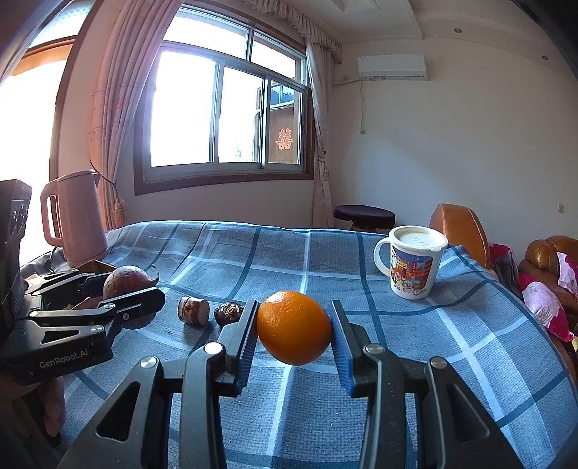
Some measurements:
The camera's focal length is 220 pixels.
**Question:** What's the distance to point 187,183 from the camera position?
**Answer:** Somewhere near 128.3 cm.

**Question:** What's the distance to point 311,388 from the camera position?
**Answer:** Somewhere near 17.1 cm.

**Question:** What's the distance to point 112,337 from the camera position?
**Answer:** Somewhere near 8.6 cm.

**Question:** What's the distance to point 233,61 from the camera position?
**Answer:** Somewhere near 124.2 cm.

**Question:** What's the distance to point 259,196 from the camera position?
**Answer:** Somewhere near 183.8 cm.

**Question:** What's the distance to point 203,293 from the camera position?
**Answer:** Somewhere near 31.7 cm.

